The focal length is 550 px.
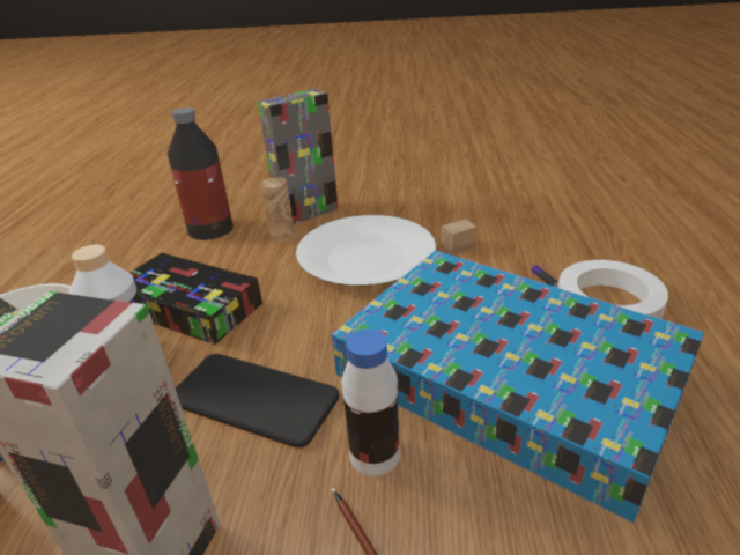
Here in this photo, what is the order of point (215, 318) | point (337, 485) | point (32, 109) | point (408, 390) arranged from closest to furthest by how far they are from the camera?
point (337, 485) → point (408, 390) → point (215, 318) → point (32, 109)

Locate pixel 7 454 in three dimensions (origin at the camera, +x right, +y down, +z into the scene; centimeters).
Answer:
(-20.2, 9.9, 30.5)

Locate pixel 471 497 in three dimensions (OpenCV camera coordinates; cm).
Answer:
(7.9, 17.2, 42.8)

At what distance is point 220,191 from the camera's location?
795mm

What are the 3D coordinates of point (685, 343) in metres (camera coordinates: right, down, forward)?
(0.280, 0.059, 0.487)

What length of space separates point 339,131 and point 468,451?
90.4 cm

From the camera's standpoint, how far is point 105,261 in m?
0.534

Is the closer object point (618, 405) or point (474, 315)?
point (618, 405)

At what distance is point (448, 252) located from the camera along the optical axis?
0.747 metres

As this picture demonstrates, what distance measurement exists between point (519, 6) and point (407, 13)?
1.705ft

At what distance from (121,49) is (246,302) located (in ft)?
7.042

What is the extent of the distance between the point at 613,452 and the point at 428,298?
23.2 cm

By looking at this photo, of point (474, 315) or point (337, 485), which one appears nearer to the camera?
point (337, 485)

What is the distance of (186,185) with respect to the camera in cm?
76.9

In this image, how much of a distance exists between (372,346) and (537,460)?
0.545 ft

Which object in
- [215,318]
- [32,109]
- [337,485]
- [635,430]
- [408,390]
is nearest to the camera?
[635,430]

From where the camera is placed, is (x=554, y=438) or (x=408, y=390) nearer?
(x=554, y=438)

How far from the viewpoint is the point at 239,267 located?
2.438 feet

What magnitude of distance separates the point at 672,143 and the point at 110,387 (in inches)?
42.82

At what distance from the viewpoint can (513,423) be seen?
16.94 inches

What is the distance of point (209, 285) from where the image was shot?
63.9 cm

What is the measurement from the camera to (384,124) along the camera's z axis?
124.5 centimetres

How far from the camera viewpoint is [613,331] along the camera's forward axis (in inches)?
19.95
